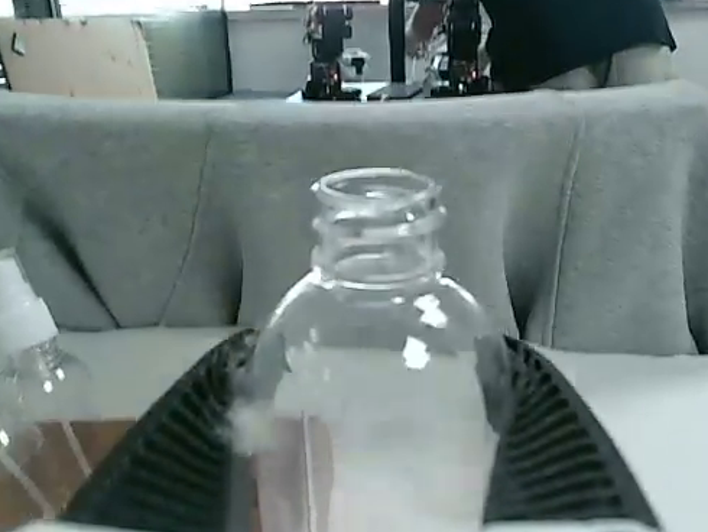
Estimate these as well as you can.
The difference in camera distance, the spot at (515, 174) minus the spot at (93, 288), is -126 mm.
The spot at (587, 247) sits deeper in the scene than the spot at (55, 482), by 152 mm.
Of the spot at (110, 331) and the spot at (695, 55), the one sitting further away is the spot at (695, 55).
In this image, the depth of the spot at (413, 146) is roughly 439 mm.
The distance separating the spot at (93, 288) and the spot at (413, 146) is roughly 306 mm.
